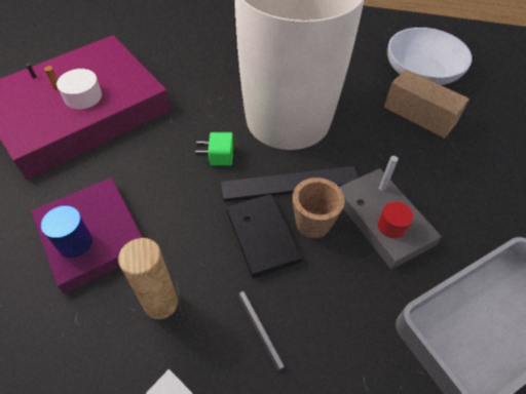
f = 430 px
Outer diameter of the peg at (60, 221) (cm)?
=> 3.0
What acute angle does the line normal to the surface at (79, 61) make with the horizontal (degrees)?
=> 90
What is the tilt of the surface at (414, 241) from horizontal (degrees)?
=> 0
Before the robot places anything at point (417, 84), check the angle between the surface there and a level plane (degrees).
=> 0
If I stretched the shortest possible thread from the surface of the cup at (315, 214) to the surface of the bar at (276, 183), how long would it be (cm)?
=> 2.1
